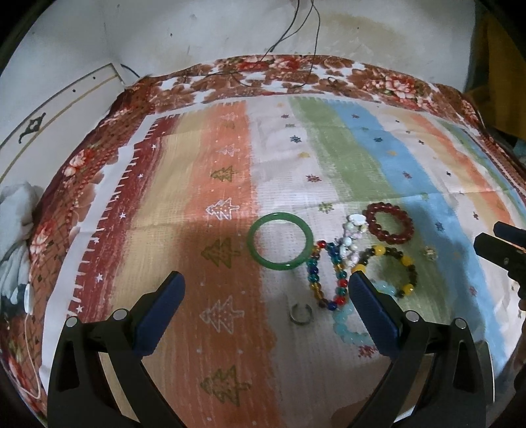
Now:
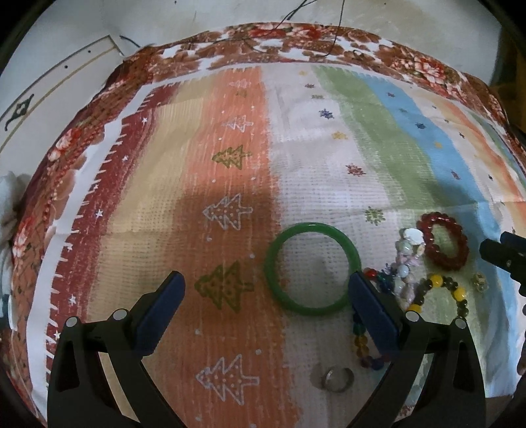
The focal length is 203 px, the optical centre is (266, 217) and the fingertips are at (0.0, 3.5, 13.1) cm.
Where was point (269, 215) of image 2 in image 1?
[250, 210]
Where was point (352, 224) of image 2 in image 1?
[308, 213]
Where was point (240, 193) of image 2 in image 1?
[231, 197]
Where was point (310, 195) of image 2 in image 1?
[278, 196]
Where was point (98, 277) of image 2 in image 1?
[124, 258]
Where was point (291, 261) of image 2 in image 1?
[265, 238]
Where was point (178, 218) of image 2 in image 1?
[188, 214]
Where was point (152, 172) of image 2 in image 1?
[165, 186]
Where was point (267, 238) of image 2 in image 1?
[249, 224]
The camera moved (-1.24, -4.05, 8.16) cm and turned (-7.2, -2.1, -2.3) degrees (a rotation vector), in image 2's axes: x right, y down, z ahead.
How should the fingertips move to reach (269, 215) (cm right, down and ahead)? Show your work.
Same point in image 1: (250, 210)
Lens distortion: small
With the camera's turn undone = (250, 210) rotated by (7.2, 2.1, 2.3) degrees = (258, 184)
Disparity in y = 184 - 215 = -31 px
Pixels from centre = 184 - 217 = -33 px
Depth = (focal length × move down - pixels from centre × move ahead) / disparity = (203 × (-4.05) - (-33) × 8.16) / (-31) = (-822.15 - (-269.28)) / (-31) = -552.87 / (-31) = 17.8 cm
Right of the camera = (x - centre x) × depth / focal length = (269 - 266) × 17.8 / 203 = 0.3 cm
Down from the camera = (y - centre y) × depth / focal length = (215 - 217) × 17.8 / 203 = -0.2 cm
Offset = (right, down, depth) - fingertips = (0.3, -0.2, 17.8) - (0.0, 3.5, 13.1) = (0.3, -3.7, 4.7) cm
Is that point where the fingertips would close? no
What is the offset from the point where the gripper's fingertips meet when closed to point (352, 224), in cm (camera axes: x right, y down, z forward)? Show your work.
Same point in image 1: (308, 213)
Lens distortion: too large to triangulate
Estimated depth ≈ 16.5 cm
Right of the camera ≈ 7.5 cm
Down from the camera ≈ 0.6 cm
Offset = (right, down, depth) - fingertips = (7.5, 0.6, 16.5) - (0.0, 3.5, 13.1) = (7.5, -2.9, 3.4) cm
Is that point where the fingertips would close? no
